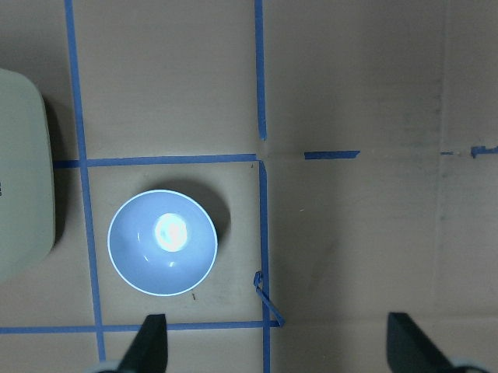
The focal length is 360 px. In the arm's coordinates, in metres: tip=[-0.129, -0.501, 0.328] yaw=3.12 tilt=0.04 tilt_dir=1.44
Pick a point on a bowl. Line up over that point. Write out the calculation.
Bowl: pixel (161, 236)
Going straight down, the gripper lands at: (261, 194)
Offset right in the picture ≈ -0.137 m
Offset up in the picture ≈ -0.056 m
Picture right, in the arm's axes = (cos(yaw), sin(yaw)) = (cos(3.12), sin(3.12)) = (-1.000, 0.022)
Picture up, in the arm's axes = (-sin(yaw), cos(yaw)) = (-0.022, -1.000)
Move = offset right · picture right + offset up · picture up = -0.137 · (-1.000, 0.022) + (-0.056) · (-0.022, -1.000) = (0.138, 0.053) m
Goal = tip + move = (-0.129, -0.501) + (0.138, 0.053) = (0.009, -0.448) m
Distance to move = √(0.138² + 0.053²) = 0.148 m
Lined up before moving (within 0.02 m)? 0.148 ≥ 0.02, so no
